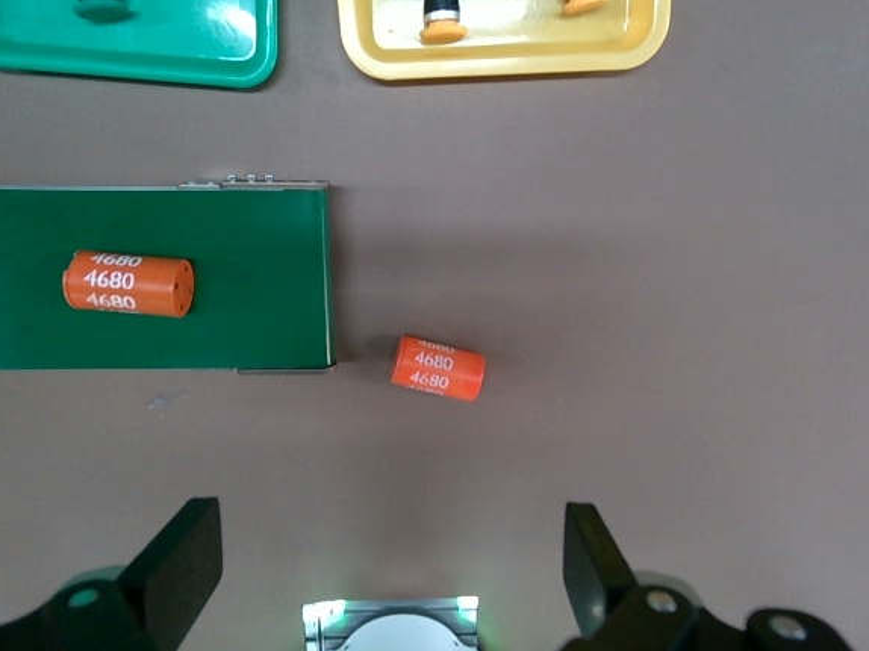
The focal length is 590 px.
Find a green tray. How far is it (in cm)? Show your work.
Pixel: (253, 239)
Endpoints: (141, 188), (141, 367)
Apparent size = 367 - 188 = 179 px
Actual size: about 14.7 cm
Depth = focal length * actual size / apparent size = 590 * 14.7 / 179 = 48.5 cm
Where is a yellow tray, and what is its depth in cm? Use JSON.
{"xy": [521, 35], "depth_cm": 49.1}
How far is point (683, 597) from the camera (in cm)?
10.6
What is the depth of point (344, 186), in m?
0.522
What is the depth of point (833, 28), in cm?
50.2
